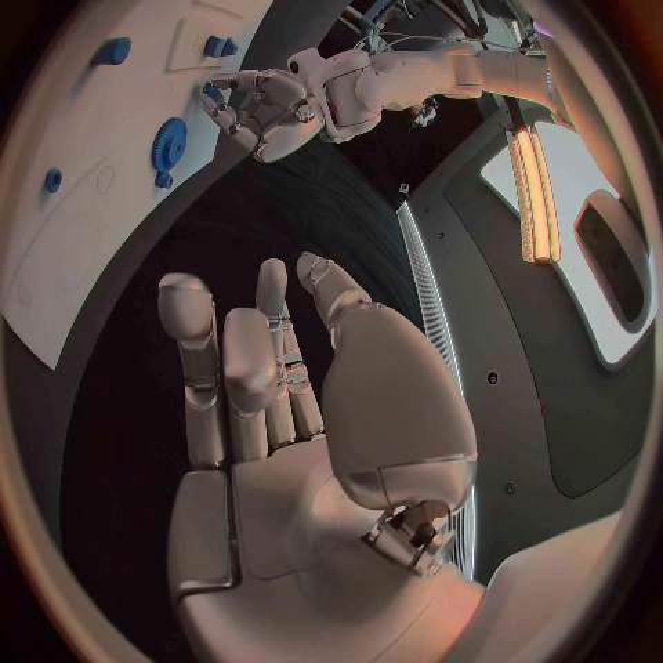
how far apart the spot at (404, 199) and the spot at (340, 200)
(in m) Number only. 1.8
What's the z-distance of the spot at (388, 166) from the camera (m)? Number only. 2.3
What is the depth value of the spot at (491, 366) (m)? Number only. 1.1
